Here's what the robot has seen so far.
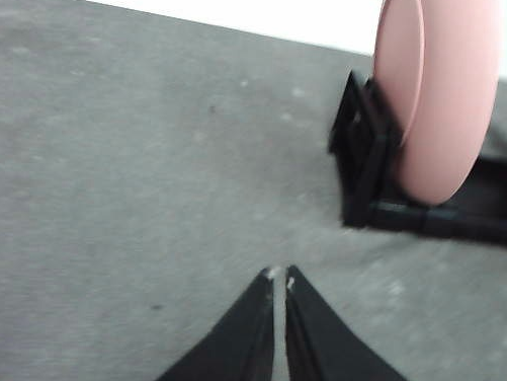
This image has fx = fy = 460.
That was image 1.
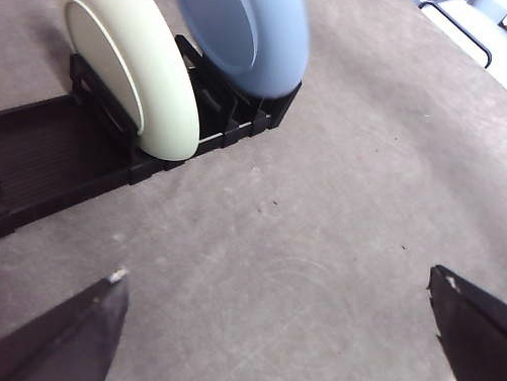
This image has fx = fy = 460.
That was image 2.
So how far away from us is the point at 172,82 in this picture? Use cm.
33.4

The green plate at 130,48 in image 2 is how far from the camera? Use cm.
32.9

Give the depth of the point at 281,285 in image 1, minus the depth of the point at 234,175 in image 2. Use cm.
-22.9

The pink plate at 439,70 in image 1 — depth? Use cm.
25.7

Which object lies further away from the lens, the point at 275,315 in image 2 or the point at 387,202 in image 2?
point at 387,202 in image 2

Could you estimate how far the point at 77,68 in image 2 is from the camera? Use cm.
44.5

